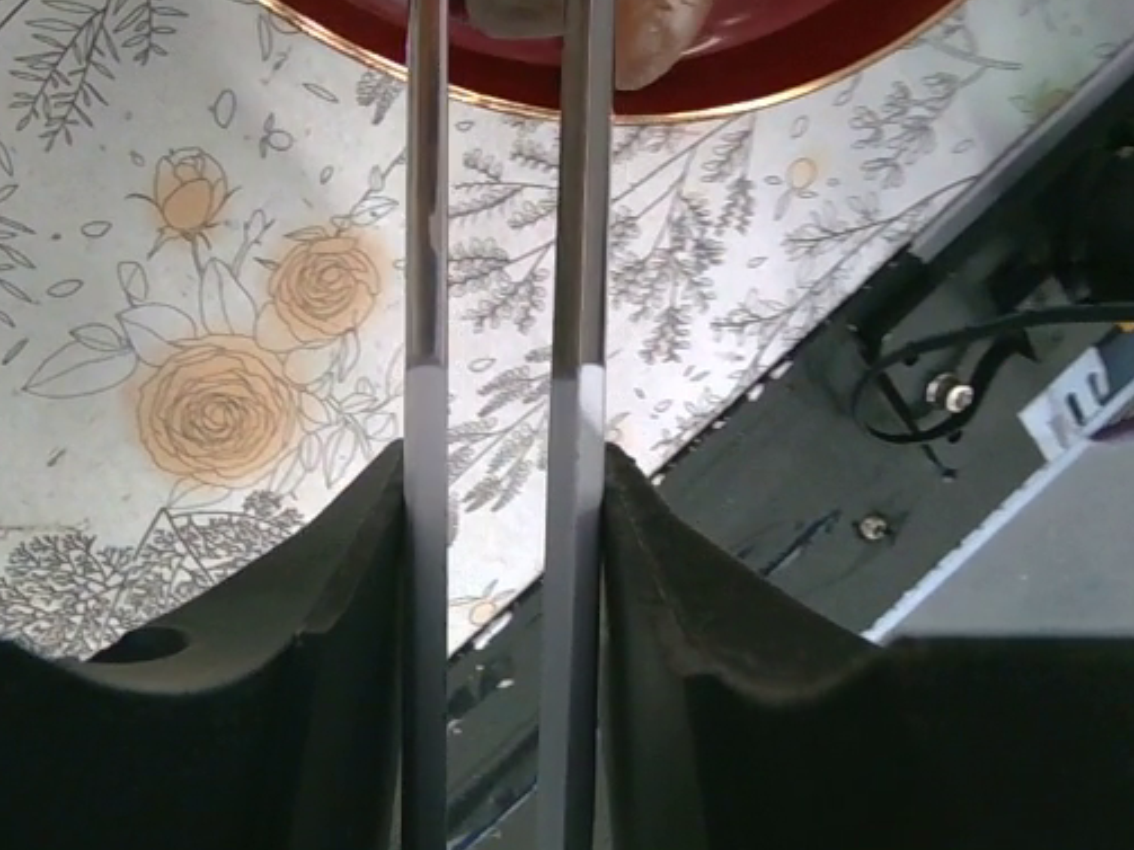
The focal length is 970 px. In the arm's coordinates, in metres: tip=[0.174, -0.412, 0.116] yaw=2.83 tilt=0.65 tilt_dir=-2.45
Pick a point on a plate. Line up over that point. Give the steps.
Plate: pixel (799, 30)
Spot straight below the gripper: (352, 279)
Gap right in the image ≈ 0.118 m
Gap up in the image ≈ 0.059 m
Image right, in the arm's axes = (cos(yaw), sin(yaw)) = (cos(2.83), sin(2.83)) = (-0.952, 0.307)
Image up, in the arm's axes = (-sin(yaw), cos(yaw)) = (-0.307, -0.952)
Move = gap right × image right + gap up × image up = 0.118 × (-0.952, 0.307) + 0.059 × (-0.307, -0.952) = (-0.130, -0.020) m
Goal = tip + move = (0.174, -0.412) + (-0.130, -0.020) = (0.044, -0.432) m
Distance to move = √((-0.130)² + (-0.020)²) = 0.132 m
Lined up before moving (within 0.02 m)? 0.132 ≥ 0.02, so no
